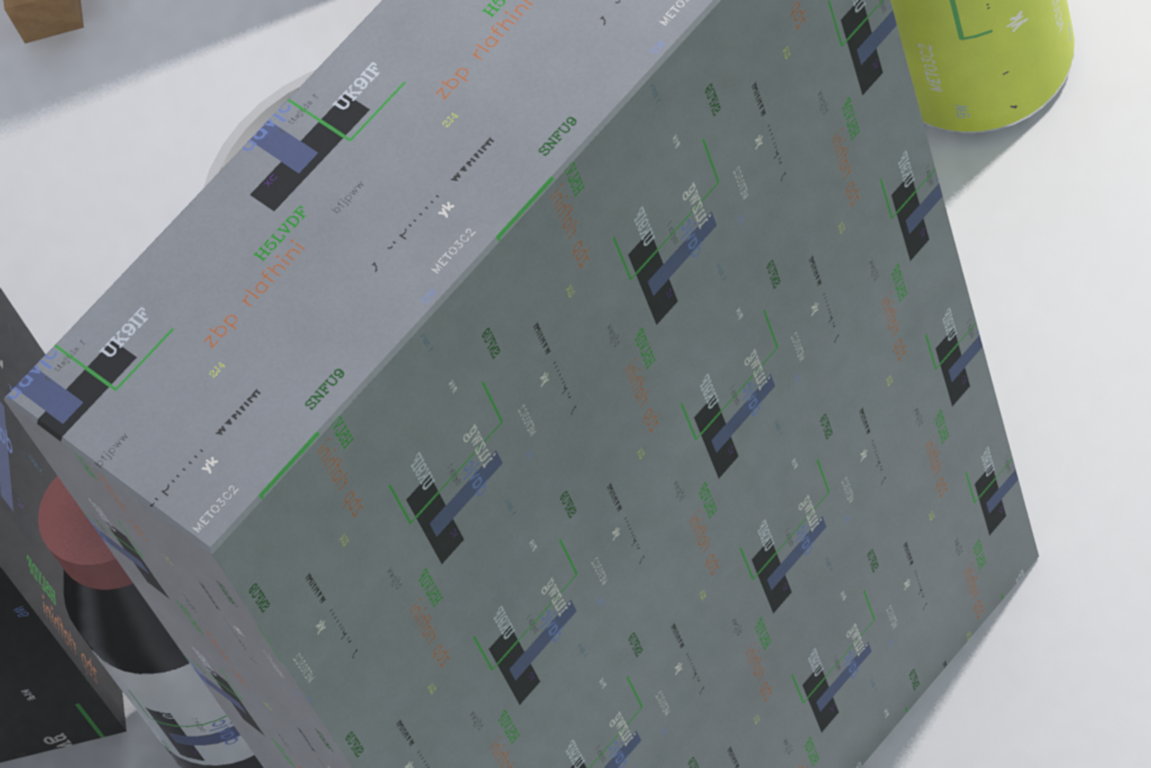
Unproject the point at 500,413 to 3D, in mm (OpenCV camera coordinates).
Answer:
(-14, 6, 758)

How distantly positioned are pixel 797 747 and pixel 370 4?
0.297 meters

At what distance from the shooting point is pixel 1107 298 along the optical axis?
3.392 feet

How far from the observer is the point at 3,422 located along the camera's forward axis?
989 mm

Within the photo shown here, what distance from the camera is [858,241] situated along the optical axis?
83.5cm

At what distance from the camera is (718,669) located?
2.920 ft

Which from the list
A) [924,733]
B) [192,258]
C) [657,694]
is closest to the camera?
[192,258]

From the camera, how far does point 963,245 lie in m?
1.052

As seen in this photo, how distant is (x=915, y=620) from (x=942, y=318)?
4.12 inches

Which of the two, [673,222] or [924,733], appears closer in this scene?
[673,222]

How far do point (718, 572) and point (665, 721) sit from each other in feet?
0.133

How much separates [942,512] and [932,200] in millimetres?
114

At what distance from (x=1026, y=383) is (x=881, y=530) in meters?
0.122

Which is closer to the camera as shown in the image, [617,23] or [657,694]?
[617,23]

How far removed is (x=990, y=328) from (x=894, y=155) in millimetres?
217

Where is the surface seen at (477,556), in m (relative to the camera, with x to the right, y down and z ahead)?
(-0.020, 0.034, 0.779)

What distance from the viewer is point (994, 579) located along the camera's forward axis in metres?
0.986

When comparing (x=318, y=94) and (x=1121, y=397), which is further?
(x=1121, y=397)

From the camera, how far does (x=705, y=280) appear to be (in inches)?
31.20

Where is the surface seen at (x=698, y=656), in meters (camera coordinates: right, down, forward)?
(0.027, 0.061, 0.879)

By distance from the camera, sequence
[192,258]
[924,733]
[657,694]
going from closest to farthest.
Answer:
[192,258]
[657,694]
[924,733]

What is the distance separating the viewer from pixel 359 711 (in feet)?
2.544

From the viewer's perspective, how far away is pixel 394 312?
72.2cm
